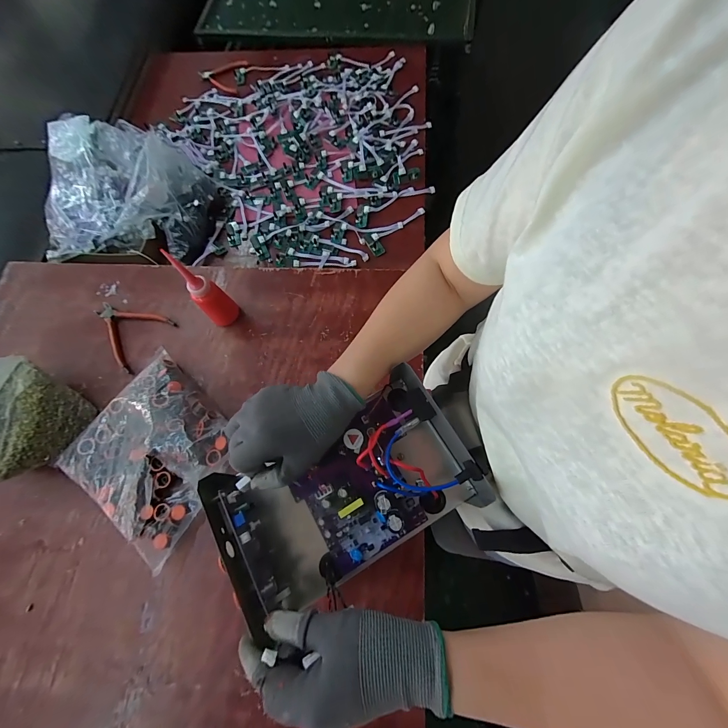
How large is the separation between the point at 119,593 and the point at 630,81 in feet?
2.276

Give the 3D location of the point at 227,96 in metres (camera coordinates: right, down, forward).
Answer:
(-0.363, -0.711, 0.860)

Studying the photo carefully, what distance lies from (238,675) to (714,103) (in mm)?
643

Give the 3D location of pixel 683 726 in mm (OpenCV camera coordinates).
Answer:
(201, 228, 203)

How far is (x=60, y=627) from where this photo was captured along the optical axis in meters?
0.430

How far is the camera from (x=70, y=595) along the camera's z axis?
0.441 metres

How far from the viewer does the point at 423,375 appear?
19.80 inches

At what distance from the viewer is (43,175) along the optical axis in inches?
30.29

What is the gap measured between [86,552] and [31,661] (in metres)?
0.136

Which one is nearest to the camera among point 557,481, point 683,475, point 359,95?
point 683,475

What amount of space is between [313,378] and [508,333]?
0.354 metres

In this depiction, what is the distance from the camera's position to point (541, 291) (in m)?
0.195

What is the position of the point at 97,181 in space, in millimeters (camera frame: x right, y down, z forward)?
(-538, -368, 652)

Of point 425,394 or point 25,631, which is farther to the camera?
point 25,631

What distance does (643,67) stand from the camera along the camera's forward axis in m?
0.140

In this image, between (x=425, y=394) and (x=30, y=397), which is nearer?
(x=425, y=394)

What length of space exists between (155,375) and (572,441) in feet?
1.781

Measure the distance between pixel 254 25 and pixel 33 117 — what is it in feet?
2.167

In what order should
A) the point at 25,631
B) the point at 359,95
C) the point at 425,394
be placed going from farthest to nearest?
1. the point at 359,95
2. the point at 25,631
3. the point at 425,394

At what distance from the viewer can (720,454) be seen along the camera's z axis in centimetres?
14.6

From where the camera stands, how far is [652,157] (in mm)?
150

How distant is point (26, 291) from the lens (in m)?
0.604

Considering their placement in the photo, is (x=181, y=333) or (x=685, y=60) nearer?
(x=685, y=60)
